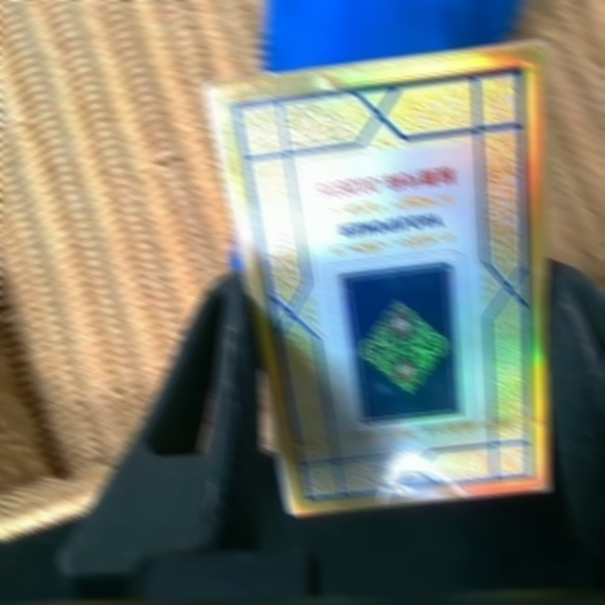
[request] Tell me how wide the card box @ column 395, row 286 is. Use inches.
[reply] 2.3 inches
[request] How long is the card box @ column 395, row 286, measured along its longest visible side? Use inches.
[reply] 3.6 inches
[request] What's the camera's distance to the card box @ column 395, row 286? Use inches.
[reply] 4.2 inches
